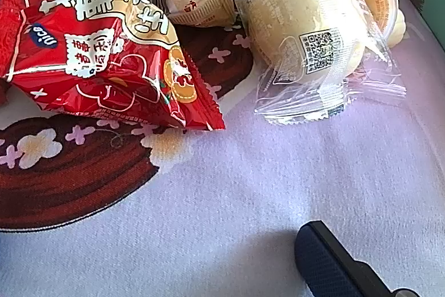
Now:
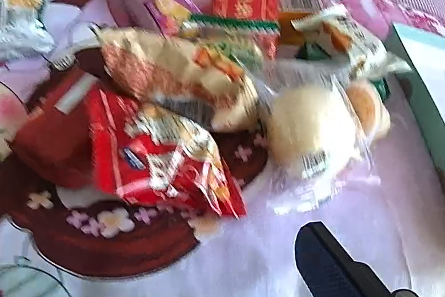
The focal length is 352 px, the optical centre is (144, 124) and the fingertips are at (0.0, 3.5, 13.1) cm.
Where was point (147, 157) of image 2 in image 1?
[65, 35]
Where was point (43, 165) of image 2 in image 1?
out of view
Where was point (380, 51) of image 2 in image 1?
out of view
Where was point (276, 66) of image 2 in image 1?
out of view
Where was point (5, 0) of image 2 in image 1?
out of view
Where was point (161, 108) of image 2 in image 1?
out of view
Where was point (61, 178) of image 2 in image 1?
out of view
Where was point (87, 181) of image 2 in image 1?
[7, 95]
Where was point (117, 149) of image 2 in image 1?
[24, 27]
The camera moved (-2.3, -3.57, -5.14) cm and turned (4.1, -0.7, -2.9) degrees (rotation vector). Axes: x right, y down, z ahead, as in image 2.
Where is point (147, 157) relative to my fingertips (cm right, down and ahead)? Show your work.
Match in image 1: (65, 35)
Lens distortion: small
Without the rotation = (65, 35) rotated by (-4.1, 0.7, 2.9) degrees = (75, 58)
Shift in y = 58 - 157 = -99 px
Pixels from centre = 58 - 124 = -66 px
Depth = (focal length * move down - pixels from centre * move ahead) / shift = (352 * (-3.57) - (-66) * (-5.14)) / (-99) = (-1256.64 - 339.24) / (-99) = -1595.88 / (-99) = 16.1 cm
Right of the camera = (x - centre x) * depth / focal length = (147 - 144) * 16.1 / 352 = 0.1 cm
Down from the camera = (y - centre y) * depth / focal length = (157 - 124) * 16.1 / 352 = 1.5 cm
From the fingertips = (right, down, depth) - fingertips = (0.1, 1.5, 16.1) - (0.0, 3.5, 13.1) = (0.1, -2.0, 3.0) cm
Would closing now pinch that exact spot? no
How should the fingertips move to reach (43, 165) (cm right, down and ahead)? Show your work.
Match in image 1: out of view, so can't triangulate
Depth: about 18.0 cm
Right of the camera = (x - centre x) * depth / focal length = (43 - 144) * 18.0 / 352 = -5.2 cm
Down from the camera = (y - centre y) * depth / focal length = (165 - 124) * 18.0 / 352 = 2.1 cm
From the fingertips = (right, down, depth) - fingertips = (-5.2, 2.1, 18.0) - (0.0, 3.5, 13.1) = (-5.2, -1.4, 4.9) cm
Would closing now pinch that exact spot? no
